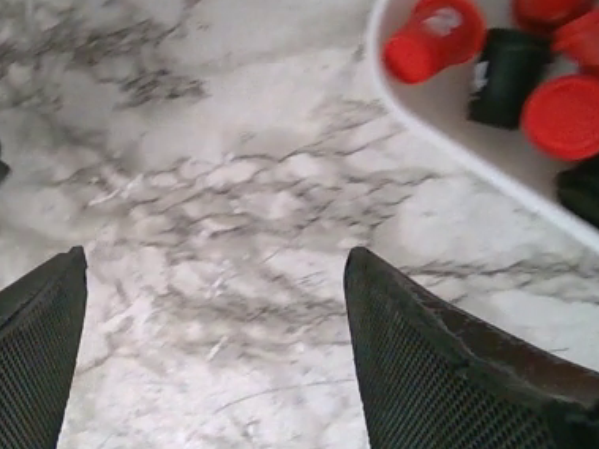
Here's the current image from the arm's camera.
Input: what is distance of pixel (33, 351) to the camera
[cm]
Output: About 10 centimeters.
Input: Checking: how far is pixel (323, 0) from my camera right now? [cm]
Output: About 37 centimeters.
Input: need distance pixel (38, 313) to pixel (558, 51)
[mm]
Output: About 268 millimeters.
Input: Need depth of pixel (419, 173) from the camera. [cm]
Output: About 34 centimeters.
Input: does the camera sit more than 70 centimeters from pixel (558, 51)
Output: No.
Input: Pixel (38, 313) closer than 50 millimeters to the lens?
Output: No.
